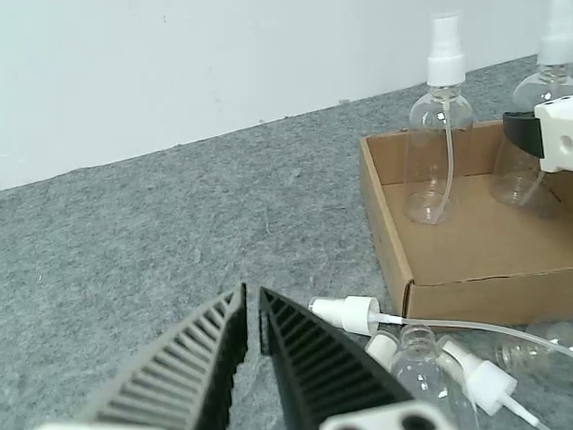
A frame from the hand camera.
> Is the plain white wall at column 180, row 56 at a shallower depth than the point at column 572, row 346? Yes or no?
no
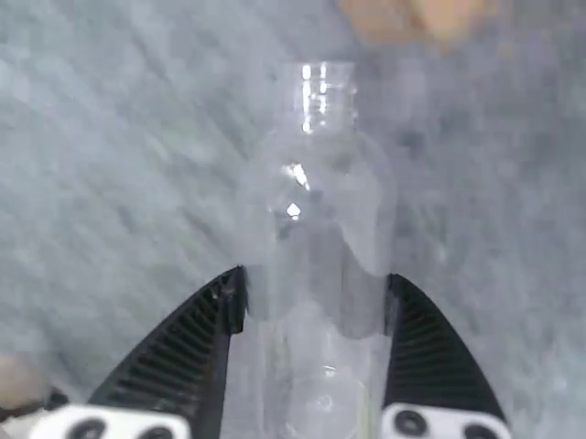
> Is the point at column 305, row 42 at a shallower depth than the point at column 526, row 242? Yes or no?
yes
